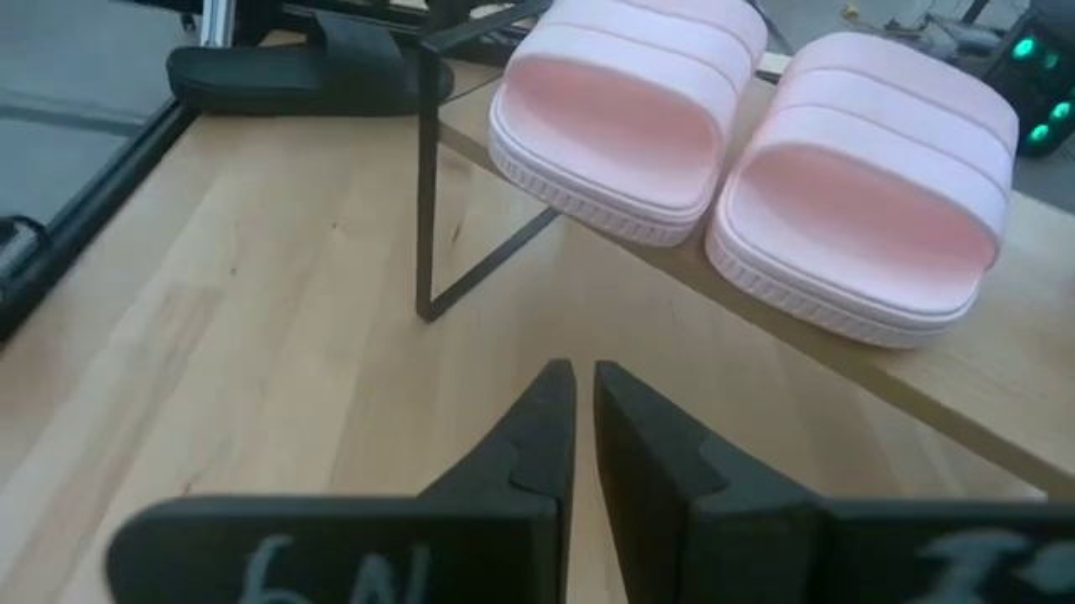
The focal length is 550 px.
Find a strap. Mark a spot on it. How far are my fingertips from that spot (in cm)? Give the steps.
Where the fingertips would meet: pixel (593, 392), depth ≈ 10.9 cm
Strap: pixel (367, 64), depth ≈ 47.3 cm
Forward = object depth - fingertip depth = 47.3 - 10.9 = 36.4 cm
Right of the fingertips ≈ -16.2 cm
Down from the fingertips ≈ -22.4 cm
Total distance = √(forward² + right² + down²) = √(36.4² + (-16.2)² + (-22.4)²) = 45.7 cm
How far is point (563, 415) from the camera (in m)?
0.08
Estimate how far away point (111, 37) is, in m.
0.50
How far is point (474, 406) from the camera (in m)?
0.31
